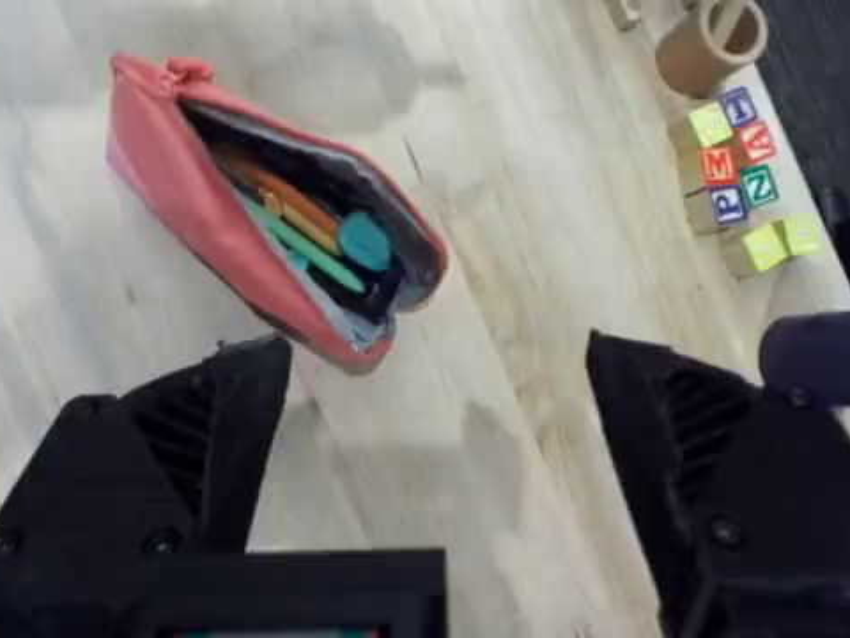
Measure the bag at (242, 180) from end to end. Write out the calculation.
Physical size ≈ 22.0 cm
Edge pixels: (111, 78), (408, 311)
Size in the image = √((408 - 111)² + (311 - 78)²) = 377 px
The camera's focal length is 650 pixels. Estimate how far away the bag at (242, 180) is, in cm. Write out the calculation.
Depth = focal length × physical size / size in the image = 650 × 22.0 / 377 = 37.9 cm
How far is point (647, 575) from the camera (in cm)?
47.8
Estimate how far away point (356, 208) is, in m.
0.424
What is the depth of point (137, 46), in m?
0.430
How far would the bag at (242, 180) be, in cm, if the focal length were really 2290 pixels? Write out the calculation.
Depth = focal length × physical size / size in the image = 2290 × 22.0 / 377 = 133.6 cm
